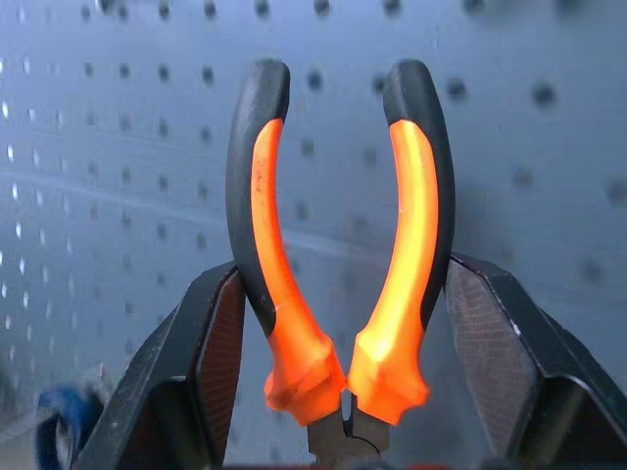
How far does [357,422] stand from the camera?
3.37 inches

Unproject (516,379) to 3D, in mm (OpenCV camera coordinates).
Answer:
(36, 25, 66)

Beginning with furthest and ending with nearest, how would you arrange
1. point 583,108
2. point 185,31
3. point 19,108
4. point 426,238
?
1. point 19,108
2. point 185,31
3. point 583,108
4. point 426,238

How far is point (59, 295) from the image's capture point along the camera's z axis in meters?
0.229

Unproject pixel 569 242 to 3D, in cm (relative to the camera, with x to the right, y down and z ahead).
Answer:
(8.1, 0.2, 11.9)

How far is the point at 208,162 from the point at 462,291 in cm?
12.1

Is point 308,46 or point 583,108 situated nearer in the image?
point 583,108

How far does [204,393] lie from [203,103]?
0.434 feet

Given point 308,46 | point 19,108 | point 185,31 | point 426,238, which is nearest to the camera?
point 426,238

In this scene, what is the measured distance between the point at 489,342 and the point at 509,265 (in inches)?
2.39

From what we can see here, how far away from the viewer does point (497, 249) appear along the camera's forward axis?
12.7cm

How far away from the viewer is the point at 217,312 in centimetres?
7.4

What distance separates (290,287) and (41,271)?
0.216 metres

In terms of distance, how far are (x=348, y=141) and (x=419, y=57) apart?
3.6 cm

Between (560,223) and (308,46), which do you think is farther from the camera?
(308,46)

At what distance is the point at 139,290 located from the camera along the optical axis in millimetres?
197

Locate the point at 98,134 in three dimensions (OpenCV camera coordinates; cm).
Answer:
(-10.6, -5.1, 19.2)

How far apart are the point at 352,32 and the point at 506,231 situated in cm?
8.7

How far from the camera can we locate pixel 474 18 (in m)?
0.120

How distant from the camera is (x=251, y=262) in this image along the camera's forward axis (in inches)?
3.39

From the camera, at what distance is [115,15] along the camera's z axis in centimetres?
17.8

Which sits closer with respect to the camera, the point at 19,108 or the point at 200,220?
the point at 200,220

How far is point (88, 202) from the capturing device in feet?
0.665
